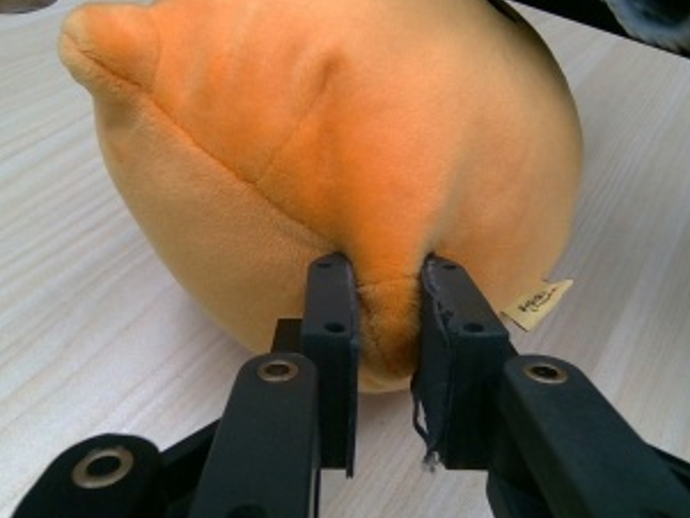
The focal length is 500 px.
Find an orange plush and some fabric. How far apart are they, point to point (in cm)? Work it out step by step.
Orange plush: pixel (335, 143), depth ≈ 10.6 cm
Fabric: pixel (386, 315), depth ≈ 9.5 cm
Difference across the image ≈ 3.7 cm
Depth difference = 10.6 - 9.5 = 1.1 cm
Straight-line distance = √(difference across the image² + depth difference²) = √(3.7² + 1.1²) = 3.9 cm
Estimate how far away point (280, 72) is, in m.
0.105
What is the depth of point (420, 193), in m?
0.095
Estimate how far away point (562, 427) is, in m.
0.058
